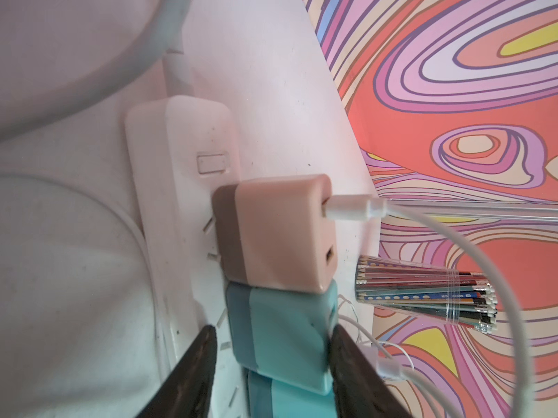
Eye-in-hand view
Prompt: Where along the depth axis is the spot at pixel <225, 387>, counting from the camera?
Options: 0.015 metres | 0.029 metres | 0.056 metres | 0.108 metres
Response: 0.108 metres

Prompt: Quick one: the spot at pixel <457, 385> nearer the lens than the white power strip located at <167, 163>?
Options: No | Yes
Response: No

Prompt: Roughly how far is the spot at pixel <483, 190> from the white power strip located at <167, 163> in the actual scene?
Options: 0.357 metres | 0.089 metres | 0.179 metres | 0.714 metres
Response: 0.714 metres

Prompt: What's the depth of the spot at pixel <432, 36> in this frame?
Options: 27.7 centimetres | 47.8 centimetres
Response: 27.7 centimetres

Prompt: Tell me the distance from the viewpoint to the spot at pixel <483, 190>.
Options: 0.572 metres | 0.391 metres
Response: 0.572 metres

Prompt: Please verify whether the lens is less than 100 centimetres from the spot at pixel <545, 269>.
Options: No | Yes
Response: Yes

